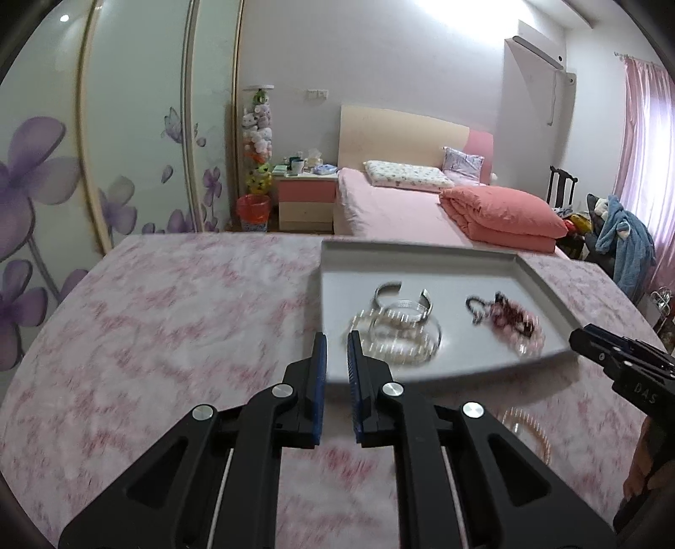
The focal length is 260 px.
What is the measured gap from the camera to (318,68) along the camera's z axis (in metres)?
1.632

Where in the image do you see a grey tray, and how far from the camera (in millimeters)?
(422, 249), 353 millimeters

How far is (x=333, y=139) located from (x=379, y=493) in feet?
7.427

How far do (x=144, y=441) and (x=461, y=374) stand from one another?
0.838 ft

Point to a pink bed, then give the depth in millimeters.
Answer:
(401,211), 1402 millimeters

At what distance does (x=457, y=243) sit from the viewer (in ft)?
3.790

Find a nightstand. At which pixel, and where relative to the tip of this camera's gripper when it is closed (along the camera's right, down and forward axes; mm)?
[306, 199], offset (-232, -613, 1801)

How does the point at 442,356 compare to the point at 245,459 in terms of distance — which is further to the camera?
the point at 442,356

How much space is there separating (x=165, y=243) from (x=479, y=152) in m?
2.550

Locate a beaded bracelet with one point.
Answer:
(527, 431)

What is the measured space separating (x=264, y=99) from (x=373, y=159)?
1031 millimetres

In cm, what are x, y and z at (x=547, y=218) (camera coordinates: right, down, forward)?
(117.9, -31.2, 108.1)

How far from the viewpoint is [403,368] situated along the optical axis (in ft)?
0.716

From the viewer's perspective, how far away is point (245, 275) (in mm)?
318

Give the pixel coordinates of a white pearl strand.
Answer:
[392,342]

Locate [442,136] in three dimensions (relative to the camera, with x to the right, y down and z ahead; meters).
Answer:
(0.937, -1.224, 1.935)

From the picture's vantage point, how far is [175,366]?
19.4 cm

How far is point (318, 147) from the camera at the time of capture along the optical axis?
2.019 m

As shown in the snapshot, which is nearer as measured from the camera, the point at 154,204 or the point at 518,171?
the point at 154,204

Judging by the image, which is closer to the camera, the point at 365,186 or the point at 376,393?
the point at 376,393

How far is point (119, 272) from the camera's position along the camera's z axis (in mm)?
298

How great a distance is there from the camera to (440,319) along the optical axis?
0.899 ft
